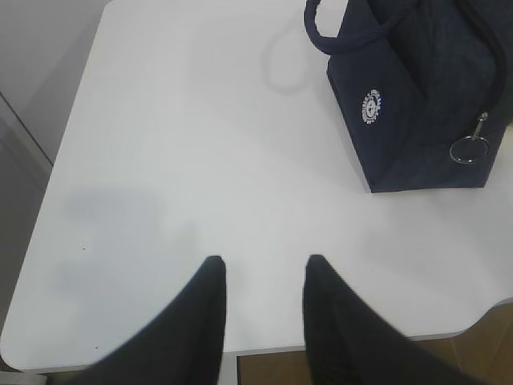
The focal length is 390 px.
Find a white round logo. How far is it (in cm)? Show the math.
Position in the image: (371, 107)
Endpoints: (368, 124), (374, 89)
Span in the image = √((374 − 368)² + (124 − 89)²) = 36 px
Physical span ≈ 3.5 cm
Depth = focal length × physical span ÷ span in the image = 390 × 3.5 ÷ 36 = 37.9 cm
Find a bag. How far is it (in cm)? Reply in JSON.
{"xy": [421, 71], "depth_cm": 31.8}
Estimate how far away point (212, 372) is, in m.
0.097
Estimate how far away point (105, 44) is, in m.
0.615
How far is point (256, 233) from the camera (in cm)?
39.7
